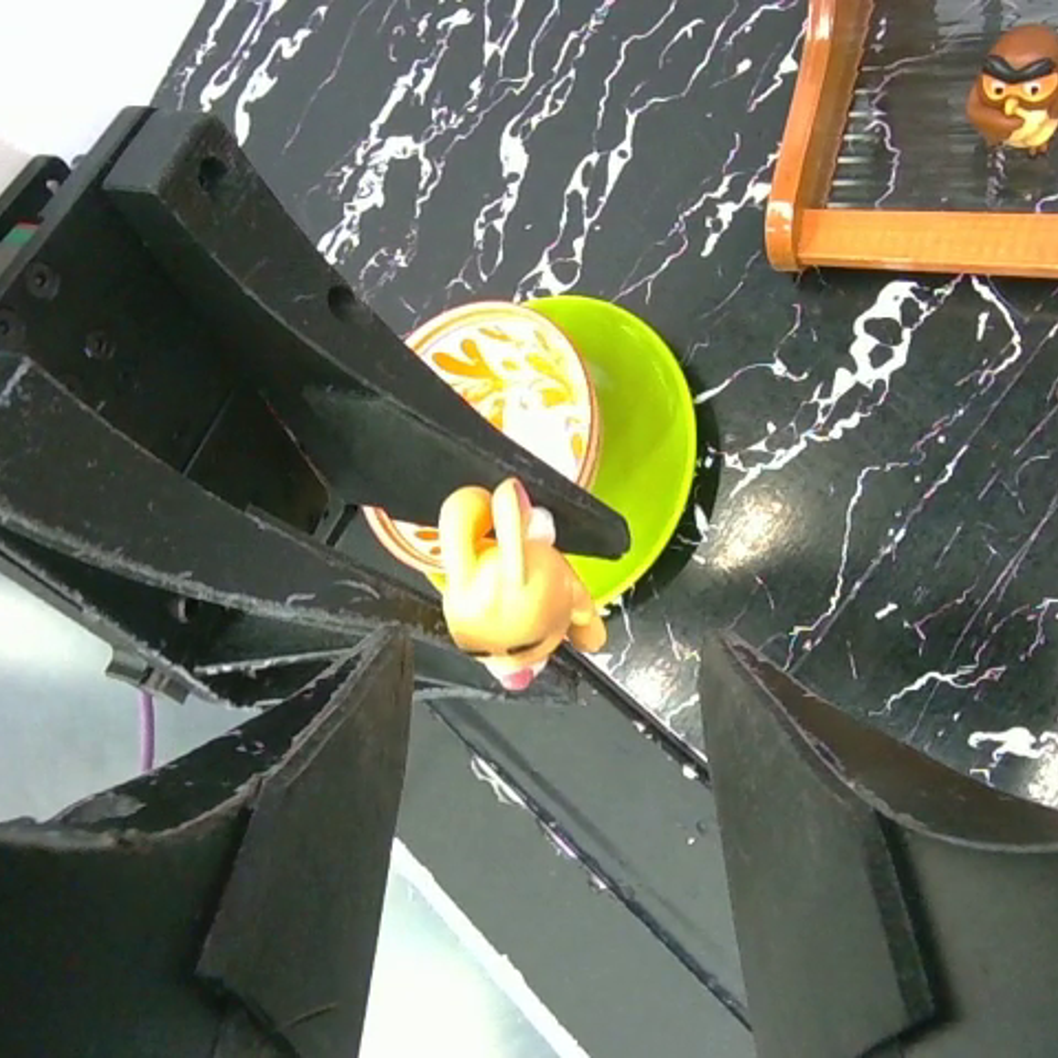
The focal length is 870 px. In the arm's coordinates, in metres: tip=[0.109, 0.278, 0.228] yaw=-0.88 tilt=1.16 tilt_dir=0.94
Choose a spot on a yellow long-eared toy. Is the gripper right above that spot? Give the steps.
Yellow long-eared toy: at (514, 596)
Going straight down, the gripper lands at: (553, 650)
Error right in the picture ≈ -0.004 m
Error up in the picture ≈ 0.009 m
Picture right, in the arm's axes = (cos(yaw), sin(yaw)) = (cos(-0.88), sin(-0.88)) = (0.637, -0.771)
Picture up, in the arm's axes = (-sin(yaw), cos(yaw)) = (0.771, 0.637)
Move = error right × picture right + error up × picture up = -0.004 × (0.637, -0.771) + 0.009 × (0.771, 0.637) = (0.004, 0.009) m
New position = tip + move = (0.109, 0.278) + (0.004, 0.009) = (0.113, 0.287) m
Length of the move = √(0.004² + 0.009²) = 0.010 m
Lined up (within 0.02 m)? 0.010 < 0.02, so yes
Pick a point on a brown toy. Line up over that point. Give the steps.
Brown toy: at (1023, 93)
Going straight down, the gripper lands at: (553, 650)
Error right in the picture ≈ 0.088 m
Error up in the picture ≈ 0.187 m
Picture right, in the arm's axes = (cos(yaw), sin(yaw)) = (cos(-0.88), sin(-0.88)) = (0.637, -0.771)
Picture up, in the arm's axes = (-sin(yaw), cos(yaw)) = (0.771, 0.637)
Move = error right × picture right + error up × picture up = 0.088 × (0.637, -0.771) + 0.187 × (0.771, 0.637) = (0.200, 0.051) m
New position = tip + move = (0.109, 0.278) + (0.200, 0.051) = (0.309, 0.329) m
Length of the move = √(0.200² + 0.051²) = 0.206 m
Lined up to begin with (within 0.02 m)? 0.206 ≥ 0.02, so no
